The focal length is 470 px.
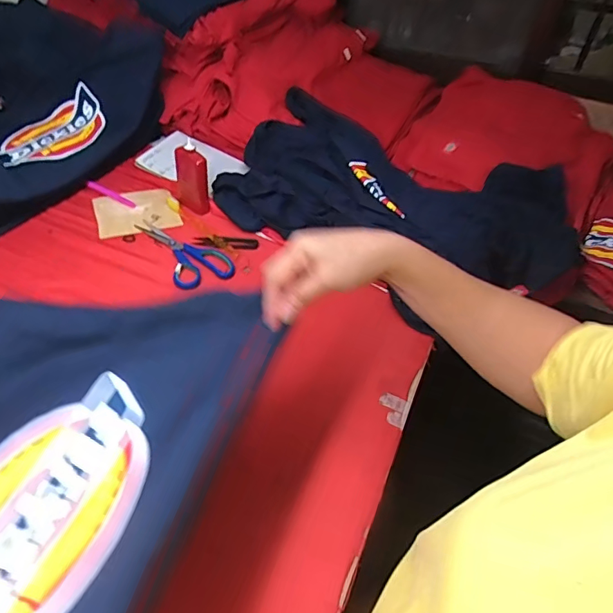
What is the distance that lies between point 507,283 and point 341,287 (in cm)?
48.7

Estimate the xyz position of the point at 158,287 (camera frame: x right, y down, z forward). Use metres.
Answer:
(-0.206, -0.026, 0.649)

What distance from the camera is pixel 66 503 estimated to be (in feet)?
1.100

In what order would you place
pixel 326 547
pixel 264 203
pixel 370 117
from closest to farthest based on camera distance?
1. pixel 326 547
2. pixel 264 203
3. pixel 370 117

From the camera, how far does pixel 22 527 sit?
1.049 ft

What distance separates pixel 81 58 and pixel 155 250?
1.318 ft

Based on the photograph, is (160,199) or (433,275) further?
(160,199)

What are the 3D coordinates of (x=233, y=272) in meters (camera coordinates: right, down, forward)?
(-0.107, -0.051, 0.684)

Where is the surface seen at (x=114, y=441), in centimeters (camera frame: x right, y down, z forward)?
(-15.0, 10.5, 36.4)

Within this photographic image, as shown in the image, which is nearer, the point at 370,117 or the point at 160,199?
the point at 160,199

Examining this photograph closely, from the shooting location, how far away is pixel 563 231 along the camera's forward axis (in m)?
0.754

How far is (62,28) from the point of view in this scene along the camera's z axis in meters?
0.834

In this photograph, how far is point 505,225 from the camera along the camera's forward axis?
0.721 m

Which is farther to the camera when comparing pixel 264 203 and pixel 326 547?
pixel 264 203

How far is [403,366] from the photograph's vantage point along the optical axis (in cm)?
60.4

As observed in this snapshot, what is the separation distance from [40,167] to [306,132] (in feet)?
1.424

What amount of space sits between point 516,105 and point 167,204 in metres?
0.696

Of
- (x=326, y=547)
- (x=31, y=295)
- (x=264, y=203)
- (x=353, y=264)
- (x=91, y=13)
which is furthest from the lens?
(x=91, y=13)

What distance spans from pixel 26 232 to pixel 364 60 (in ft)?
2.508

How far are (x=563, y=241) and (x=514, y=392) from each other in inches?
17.09

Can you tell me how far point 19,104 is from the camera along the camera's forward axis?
0.820 meters

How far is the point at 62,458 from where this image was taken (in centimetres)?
35.5

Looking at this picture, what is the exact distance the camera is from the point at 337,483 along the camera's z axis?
496 mm
